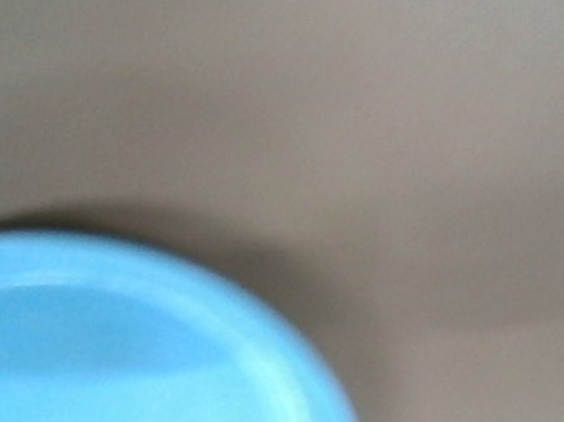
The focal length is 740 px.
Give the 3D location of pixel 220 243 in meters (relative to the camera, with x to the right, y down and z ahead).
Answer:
(-0.020, 0.011, 0.238)

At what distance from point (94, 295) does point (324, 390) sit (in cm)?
8.0

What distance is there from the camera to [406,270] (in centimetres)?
24.4

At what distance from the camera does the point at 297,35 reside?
0.696 ft

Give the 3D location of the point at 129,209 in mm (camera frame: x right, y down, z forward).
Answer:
(-48, 0, 232)

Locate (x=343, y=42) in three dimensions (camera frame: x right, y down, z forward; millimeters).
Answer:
(18, -48, 214)

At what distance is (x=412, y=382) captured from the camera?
263 mm

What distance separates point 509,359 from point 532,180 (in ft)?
0.225

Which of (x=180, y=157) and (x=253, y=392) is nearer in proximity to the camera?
(x=180, y=157)

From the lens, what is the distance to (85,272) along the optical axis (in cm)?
23.5

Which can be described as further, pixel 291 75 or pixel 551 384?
pixel 551 384

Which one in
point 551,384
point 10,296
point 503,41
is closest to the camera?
point 503,41

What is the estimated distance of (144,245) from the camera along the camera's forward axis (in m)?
0.237

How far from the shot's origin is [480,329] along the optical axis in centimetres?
25.5

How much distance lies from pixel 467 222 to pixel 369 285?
0.124ft

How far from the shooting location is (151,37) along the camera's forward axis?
0.211 meters

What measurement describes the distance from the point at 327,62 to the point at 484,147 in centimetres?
5.6

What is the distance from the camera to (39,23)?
0.208 meters

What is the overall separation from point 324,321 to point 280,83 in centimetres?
8.3

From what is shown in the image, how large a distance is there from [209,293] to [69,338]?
0.054 metres

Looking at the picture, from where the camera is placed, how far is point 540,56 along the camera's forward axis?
0.217 m

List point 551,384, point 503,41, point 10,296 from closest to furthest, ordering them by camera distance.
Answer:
point 503,41 → point 10,296 → point 551,384
